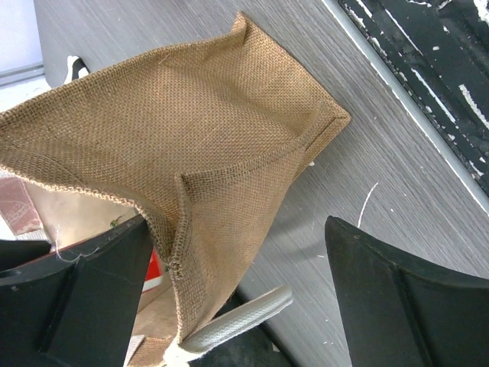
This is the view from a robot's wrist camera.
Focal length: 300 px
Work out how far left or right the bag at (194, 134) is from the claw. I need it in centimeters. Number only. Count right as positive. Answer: -3
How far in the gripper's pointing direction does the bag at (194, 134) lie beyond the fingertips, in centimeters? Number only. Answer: 8
